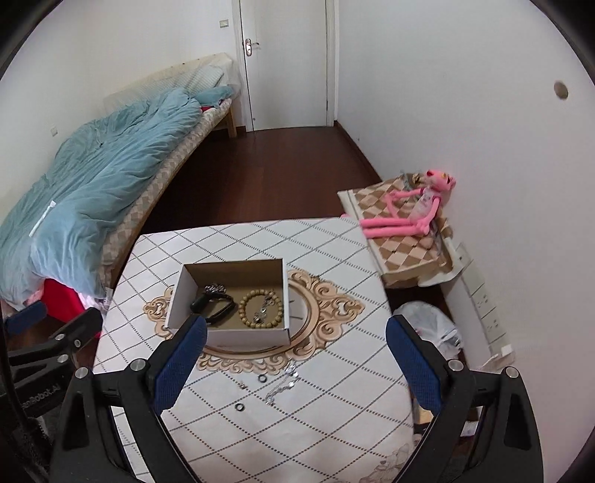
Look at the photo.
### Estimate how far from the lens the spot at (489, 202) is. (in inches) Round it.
approximately 19 inches

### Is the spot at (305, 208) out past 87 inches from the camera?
nope

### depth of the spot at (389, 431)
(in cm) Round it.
approximately 23 centimeters

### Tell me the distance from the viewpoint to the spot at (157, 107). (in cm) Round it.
approximately 124 centimeters

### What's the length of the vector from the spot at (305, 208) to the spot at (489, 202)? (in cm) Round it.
approximately 95 centimeters

